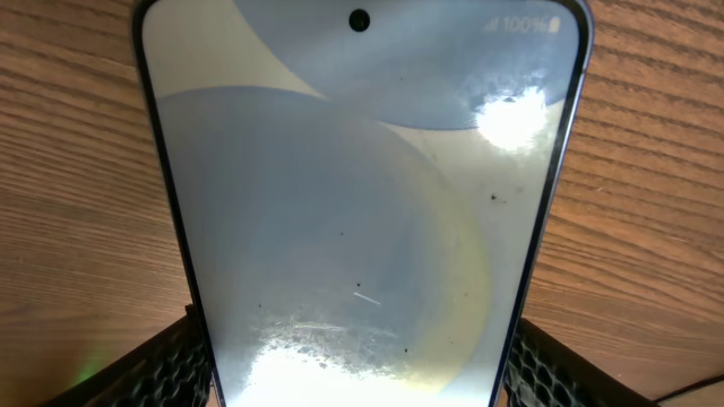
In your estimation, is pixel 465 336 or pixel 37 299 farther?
pixel 37 299

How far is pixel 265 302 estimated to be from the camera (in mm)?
82

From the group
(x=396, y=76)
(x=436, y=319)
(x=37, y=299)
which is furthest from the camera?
(x=37, y=299)

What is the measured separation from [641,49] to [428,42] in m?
0.10

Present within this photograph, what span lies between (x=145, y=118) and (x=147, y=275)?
9.9cm

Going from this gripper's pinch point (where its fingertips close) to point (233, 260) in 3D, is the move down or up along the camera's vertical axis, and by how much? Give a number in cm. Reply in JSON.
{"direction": "up", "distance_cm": 2.2}

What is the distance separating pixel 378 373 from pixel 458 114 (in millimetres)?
66

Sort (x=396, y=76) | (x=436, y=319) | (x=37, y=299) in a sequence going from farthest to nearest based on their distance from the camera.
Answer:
1. (x=37, y=299)
2. (x=436, y=319)
3. (x=396, y=76)

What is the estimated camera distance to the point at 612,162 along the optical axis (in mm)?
151

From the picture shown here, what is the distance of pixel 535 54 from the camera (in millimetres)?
60

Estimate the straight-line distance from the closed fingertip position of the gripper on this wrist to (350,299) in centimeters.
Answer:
1.9

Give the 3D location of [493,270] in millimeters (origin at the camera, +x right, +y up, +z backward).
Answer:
(28, -14, -78)

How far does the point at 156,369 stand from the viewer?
0.224 ft

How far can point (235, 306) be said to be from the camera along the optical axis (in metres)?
0.08

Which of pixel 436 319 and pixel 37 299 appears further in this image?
pixel 37 299

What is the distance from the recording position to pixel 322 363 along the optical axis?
91 millimetres

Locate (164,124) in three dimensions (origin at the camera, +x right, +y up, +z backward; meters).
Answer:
(-0.036, 0.014, -0.067)

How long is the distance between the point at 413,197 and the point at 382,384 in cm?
5.3

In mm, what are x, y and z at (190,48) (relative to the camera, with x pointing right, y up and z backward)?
(-29, 26, -61)

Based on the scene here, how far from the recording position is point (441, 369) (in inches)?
3.59

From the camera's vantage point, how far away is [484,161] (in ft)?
0.22

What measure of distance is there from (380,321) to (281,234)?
0.03 m

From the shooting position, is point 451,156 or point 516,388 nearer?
point 451,156

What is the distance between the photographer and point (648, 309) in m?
0.23

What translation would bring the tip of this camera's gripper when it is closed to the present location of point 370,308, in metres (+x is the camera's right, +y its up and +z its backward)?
(0.003, 0.010, 0.013)

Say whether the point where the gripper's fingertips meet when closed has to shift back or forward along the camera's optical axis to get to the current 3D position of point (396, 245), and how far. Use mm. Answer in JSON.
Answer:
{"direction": "back", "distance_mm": 20}
